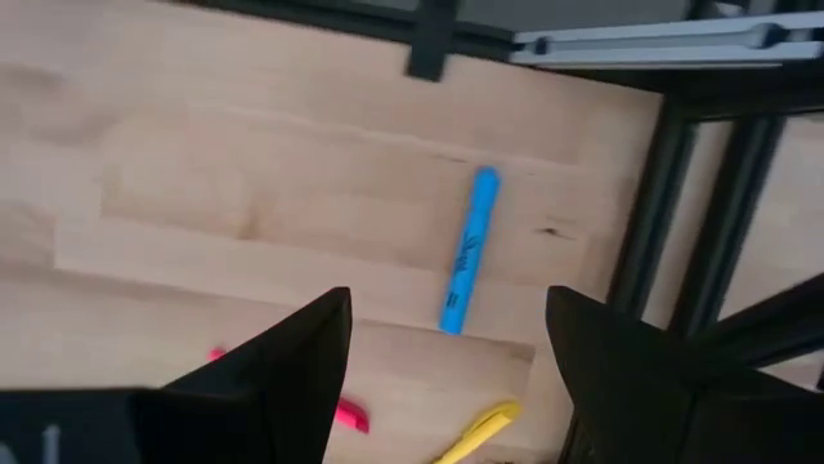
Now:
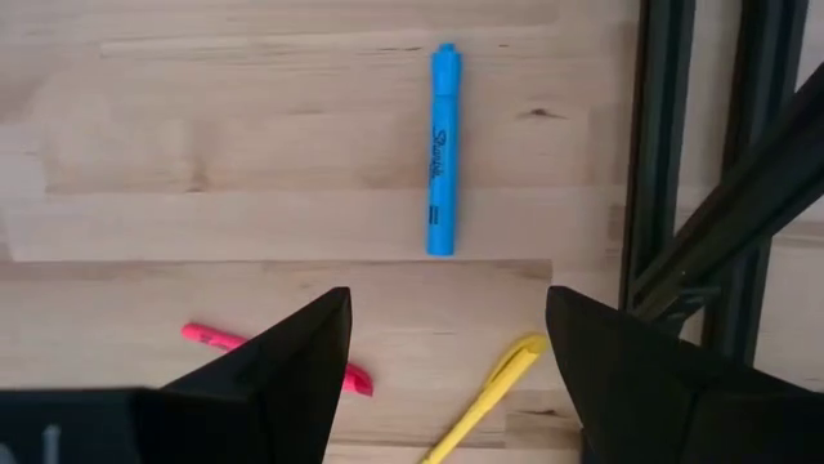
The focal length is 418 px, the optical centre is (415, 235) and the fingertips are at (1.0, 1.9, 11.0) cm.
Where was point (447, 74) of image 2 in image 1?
[485, 193]
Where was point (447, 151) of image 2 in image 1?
[474, 253]
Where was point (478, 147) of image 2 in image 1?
[496, 249]
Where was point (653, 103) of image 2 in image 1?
[638, 246]
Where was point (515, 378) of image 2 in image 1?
[489, 434]
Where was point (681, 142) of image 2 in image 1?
[654, 277]
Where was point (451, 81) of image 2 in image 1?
[488, 199]
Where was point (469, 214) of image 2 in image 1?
[479, 300]
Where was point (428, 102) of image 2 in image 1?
[463, 206]
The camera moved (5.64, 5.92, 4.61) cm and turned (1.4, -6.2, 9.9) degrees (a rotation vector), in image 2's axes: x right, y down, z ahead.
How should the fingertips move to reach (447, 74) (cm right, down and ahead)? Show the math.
In image 1: (485, 193)
Lens distortion: small
Without the rotation = (485, 193) rotated by (-1.4, 6.2, -9.9) degrees = (524, 187)
Shift in y = 187 - 74 = 113 px
Pixels from centre = 187 - 235 = -48 px
Depth = (focal length * move down - pixels from centre * move ahead) / shift = (418 * 5.92 - (-48) * 4.61) / 113 = (2474.56 - (-221.28)) / 113 = 2695.84 / 113 = 23.9 cm
Right of the camera = (x - centre x) * depth / focal length = (447 - 415) * 23.9 / 418 = 1.8 cm
Down from the camera = (y - centre y) * depth / focal length = (74 - 235) * 23.9 / 418 = -9.2 cm
Offset = (right, down, depth) - fingertips = (1.8, -9.2, 23.9) - (1.0, 1.9, 11.0) = (0.8, -11.1, 12.9) cm
If I closed now, would that point be between the fingertips? no
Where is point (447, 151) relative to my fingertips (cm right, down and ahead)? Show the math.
In image 1: (474, 253)
Lens distortion: small
Without the rotation = (474, 253) rotated by (-1.4, 6.2, -9.9) degrees = (524, 249)
Shift in y = 249 - 151 = 98 px
Pixels from centre = 249 - 235 = 14 px
Depth = (focal length * move down - pixels from centre * move ahead) / shift = (418 * 5.92 - 14 * 4.61) / 98 = (2474.56 - 64.54) / 98 = 2410.02 / 98 = 24.6 cm
Right of the camera = (x - centre x) * depth / focal length = (447 - 415) * 24.6 / 418 = 1.9 cm
Down from the camera = (y - centre y) * depth / focal length = (151 - 235) * 24.6 / 418 = -4.9 cm
Offset = (right, down, depth) - fingertips = (1.9, -4.9, 24.6) - (1.0, 1.9, 11.0) = (0.9, -6.8, 13.6) cm
If I closed now, would that point be between the fingertips? no
